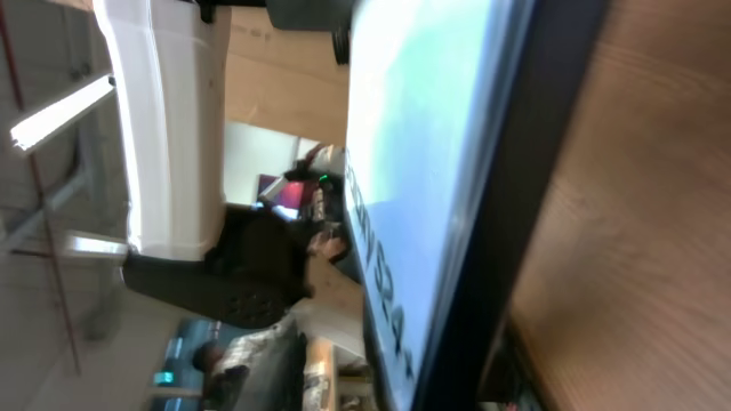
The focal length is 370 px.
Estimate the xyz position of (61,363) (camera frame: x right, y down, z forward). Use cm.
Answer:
(-325.8, 172.9, 397.5)

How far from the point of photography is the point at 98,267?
4.076 meters

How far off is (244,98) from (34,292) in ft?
13.204

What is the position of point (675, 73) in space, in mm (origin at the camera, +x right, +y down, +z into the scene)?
(314, -131, 369)

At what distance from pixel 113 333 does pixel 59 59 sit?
308.2 centimetres

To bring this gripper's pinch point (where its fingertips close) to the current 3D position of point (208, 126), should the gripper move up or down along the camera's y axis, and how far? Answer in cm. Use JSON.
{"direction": "up", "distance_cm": 8.6}

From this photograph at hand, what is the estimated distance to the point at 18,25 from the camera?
2.659 meters

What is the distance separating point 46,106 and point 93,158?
66.6 cm

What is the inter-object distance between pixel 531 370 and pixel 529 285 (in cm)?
10.7

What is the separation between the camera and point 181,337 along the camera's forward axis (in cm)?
448.2

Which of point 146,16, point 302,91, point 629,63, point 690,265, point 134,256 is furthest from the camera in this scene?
point 302,91

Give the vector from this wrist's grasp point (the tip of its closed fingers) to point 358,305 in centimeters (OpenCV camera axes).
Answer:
(-0.4, 6.4, 26.5)

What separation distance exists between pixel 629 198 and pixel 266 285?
0.379 meters

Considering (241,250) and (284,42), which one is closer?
(241,250)

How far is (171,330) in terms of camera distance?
15.062ft

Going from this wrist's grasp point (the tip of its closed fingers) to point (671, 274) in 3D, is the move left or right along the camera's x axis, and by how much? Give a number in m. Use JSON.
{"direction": "right", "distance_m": 0.283}

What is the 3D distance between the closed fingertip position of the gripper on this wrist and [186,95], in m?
0.190

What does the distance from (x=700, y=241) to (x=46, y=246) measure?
449.4 centimetres

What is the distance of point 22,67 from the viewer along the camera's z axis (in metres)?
2.744

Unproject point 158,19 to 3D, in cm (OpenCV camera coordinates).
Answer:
(-10.9, -9.8, 19.6)

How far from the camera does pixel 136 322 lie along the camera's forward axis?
453.0 centimetres

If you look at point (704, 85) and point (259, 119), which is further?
point (259, 119)

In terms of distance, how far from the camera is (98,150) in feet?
11.354

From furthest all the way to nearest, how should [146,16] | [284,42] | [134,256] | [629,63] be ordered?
1. [284,42]
2. [629,63]
3. [134,256]
4. [146,16]

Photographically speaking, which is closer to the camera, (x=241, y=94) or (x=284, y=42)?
(x=284, y=42)

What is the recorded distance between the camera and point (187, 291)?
0.285 metres

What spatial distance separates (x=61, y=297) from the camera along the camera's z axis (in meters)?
3.793
